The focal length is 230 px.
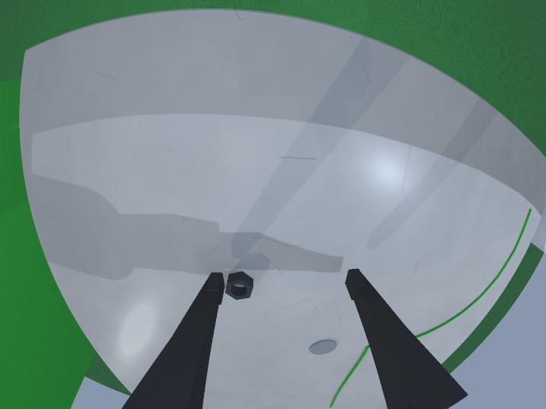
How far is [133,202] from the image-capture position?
115mm

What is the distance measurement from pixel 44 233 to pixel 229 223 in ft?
0.569

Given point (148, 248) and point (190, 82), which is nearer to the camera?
point (190, 82)

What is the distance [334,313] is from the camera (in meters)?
0.156

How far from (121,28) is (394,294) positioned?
0.843 ft

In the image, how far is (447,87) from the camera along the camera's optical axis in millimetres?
93

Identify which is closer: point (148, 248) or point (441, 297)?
point (148, 248)

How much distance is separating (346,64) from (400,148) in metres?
0.053

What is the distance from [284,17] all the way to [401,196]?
117 mm

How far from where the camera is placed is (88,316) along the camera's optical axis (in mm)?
160

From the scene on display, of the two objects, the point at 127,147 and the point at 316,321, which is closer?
the point at 127,147

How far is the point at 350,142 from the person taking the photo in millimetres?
107

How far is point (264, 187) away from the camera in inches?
4.52

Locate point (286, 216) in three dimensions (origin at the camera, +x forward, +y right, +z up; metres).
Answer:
(0.122, 0.007, -0.006)

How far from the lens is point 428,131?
0.343 feet

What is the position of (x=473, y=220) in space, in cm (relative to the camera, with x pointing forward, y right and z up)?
(13.1, 16.1, -1.3)

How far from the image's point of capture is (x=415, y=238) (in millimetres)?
132
